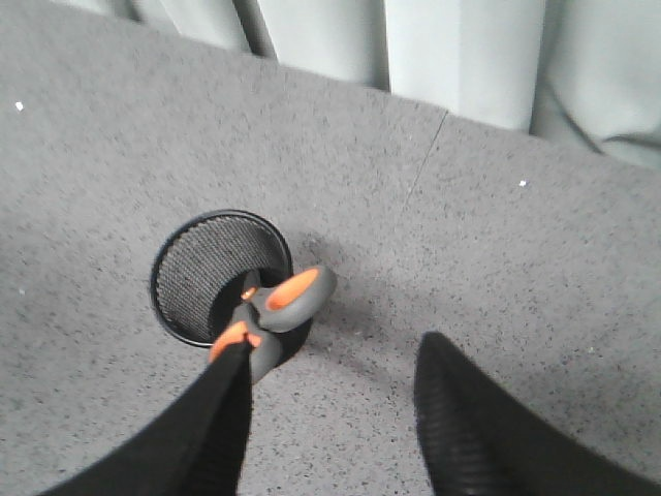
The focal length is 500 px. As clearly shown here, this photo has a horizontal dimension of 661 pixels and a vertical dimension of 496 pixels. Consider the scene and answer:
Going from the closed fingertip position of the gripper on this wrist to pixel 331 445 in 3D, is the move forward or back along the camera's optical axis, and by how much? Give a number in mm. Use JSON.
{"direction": "forward", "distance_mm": 230}

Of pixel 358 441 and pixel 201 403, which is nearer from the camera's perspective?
pixel 201 403

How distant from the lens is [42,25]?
571 millimetres

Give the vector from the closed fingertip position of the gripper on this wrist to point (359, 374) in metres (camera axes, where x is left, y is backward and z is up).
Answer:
(-0.018, -0.249, -0.067)

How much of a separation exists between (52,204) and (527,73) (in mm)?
426

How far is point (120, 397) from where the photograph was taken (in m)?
0.380

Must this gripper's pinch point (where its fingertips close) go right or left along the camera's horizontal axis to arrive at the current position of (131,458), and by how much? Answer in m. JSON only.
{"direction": "left", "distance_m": 0.028}

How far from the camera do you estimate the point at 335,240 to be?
41.5cm

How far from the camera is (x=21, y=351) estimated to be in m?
0.405

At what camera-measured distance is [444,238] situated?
15.92 inches

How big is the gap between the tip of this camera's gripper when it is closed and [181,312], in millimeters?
235

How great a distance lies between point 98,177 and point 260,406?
26.5 cm

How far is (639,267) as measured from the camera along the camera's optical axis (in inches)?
14.75

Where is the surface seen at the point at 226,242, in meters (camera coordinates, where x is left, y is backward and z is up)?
(0.073, -0.344, -0.003)

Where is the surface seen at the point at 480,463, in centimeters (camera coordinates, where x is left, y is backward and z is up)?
(-2.0, -7.1, -3.1)

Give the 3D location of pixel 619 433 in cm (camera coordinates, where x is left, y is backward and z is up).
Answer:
(-18.4, -33.0, -12.7)

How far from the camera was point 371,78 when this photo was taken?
0.483 metres

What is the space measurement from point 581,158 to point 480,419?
1.303 ft

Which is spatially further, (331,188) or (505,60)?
(331,188)

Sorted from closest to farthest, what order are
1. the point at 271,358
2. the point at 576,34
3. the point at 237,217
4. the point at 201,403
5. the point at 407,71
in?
1. the point at 201,403
2. the point at 271,358
3. the point at 237,217
4. the point at 576,34
5. the point at 407,71

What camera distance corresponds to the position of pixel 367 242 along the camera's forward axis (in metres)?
0.411

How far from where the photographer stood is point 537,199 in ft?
1.338

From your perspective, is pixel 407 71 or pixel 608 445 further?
pixel 407 71

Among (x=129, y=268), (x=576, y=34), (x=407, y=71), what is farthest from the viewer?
(x=407, y=71)

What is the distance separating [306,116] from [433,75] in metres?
0.120

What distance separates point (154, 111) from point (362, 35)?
21.3cm

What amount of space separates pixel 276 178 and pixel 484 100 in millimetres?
190
